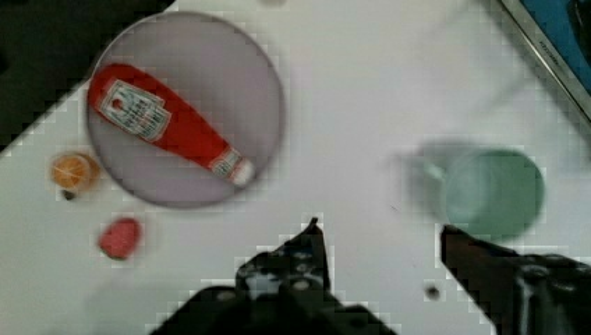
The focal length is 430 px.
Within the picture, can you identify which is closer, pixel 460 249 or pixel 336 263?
pixel 460 249

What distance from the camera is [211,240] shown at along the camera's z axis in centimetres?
55.5

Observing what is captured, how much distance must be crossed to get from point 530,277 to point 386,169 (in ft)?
1.464

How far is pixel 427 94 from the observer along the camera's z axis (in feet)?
1.855

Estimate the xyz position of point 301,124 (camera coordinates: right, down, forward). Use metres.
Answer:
(0.000, -0.050, 0.561)

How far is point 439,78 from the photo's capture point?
1.857ft

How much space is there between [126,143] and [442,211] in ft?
1.331

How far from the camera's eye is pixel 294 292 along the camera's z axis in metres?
0.105

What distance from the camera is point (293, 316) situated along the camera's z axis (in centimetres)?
9.8

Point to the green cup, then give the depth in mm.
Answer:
[494, 191], 559 mm

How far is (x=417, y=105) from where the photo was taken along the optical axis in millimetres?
565

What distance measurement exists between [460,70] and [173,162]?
388 millimetres

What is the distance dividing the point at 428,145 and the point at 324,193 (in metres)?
0.150

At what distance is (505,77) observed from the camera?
1.857 ft

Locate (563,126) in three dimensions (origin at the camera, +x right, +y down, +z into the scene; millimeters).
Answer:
(343, -48, 565)

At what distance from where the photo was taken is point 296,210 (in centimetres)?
56.0
